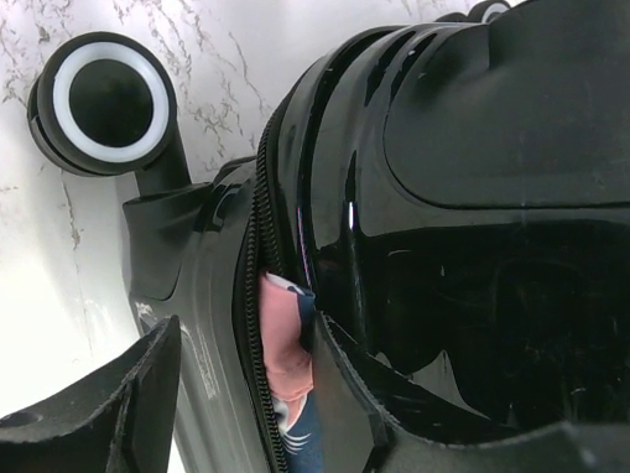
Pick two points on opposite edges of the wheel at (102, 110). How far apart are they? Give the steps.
Physical size: about 5.5 cm
Endpoints: (102, 32), (102, 175)
Size in pixels = 175 - 32 = 143 px
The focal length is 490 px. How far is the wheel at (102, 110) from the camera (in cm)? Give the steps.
Distance from the camera = focal length * physical size / size in pixels = 490 * 5.5 / 143 = 18.8 cm
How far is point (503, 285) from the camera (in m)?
0.110
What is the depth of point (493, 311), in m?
0.113
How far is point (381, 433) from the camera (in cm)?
6.7
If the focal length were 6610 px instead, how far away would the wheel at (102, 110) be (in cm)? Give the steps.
Distance from the camera = focal length * physical size / size in pixels = 6610 * 5.5 / 143 = 254.2 cm
